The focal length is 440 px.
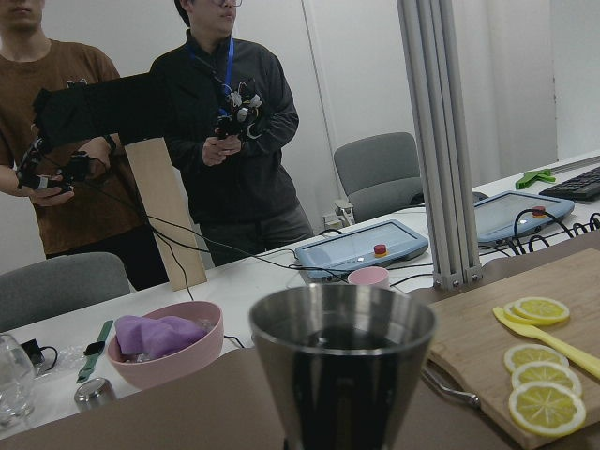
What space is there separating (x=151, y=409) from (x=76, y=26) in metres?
2.20

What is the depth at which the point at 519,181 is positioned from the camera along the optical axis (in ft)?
4.47

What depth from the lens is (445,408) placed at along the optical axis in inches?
16.87

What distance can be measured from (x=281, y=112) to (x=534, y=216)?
2.936ft

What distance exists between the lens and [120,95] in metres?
1.02

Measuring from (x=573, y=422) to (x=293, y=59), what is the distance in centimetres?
235.8

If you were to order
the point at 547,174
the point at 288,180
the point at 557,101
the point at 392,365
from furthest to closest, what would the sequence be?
the point at 557,101 > the point at 288,180 > the point at 547,174 > the point at 392,365

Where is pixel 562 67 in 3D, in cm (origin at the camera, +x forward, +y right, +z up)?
(207.4, 124.9, 76.3)

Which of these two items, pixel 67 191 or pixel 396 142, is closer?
pixel 67 191

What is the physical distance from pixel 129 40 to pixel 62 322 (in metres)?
1.63

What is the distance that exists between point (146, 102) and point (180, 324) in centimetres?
57.1

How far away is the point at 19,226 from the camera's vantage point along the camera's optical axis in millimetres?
2192

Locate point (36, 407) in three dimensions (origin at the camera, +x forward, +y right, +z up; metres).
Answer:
(0.768, -0.469, -0.319)

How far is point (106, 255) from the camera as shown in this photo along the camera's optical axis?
4.005 ft

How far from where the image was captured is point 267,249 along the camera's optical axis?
5.335 ft

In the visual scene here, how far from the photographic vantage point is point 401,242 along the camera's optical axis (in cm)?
106.8

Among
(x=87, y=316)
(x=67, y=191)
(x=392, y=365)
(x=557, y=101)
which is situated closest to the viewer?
(x=392, y=365)

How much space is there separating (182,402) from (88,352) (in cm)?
49.7

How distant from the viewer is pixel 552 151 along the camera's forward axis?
2.28 meters

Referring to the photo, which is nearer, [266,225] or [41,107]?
[41,107]

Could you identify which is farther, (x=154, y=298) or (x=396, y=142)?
(x=396, y=142)

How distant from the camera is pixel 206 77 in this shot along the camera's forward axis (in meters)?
1.07

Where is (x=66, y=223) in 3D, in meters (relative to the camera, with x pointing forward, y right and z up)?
(1.403, -0.755, 0.013)
